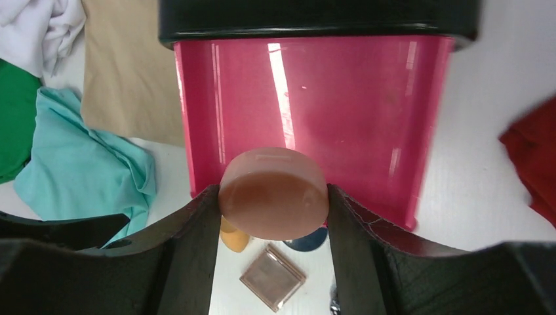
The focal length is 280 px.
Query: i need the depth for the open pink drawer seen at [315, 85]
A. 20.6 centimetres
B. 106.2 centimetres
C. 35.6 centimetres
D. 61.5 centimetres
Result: A
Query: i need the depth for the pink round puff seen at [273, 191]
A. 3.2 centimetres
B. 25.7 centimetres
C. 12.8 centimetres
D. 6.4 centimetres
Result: C
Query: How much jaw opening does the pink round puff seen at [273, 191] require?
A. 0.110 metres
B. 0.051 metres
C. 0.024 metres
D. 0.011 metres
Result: B
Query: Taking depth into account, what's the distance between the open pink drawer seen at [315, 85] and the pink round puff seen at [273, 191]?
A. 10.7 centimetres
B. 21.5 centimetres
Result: A
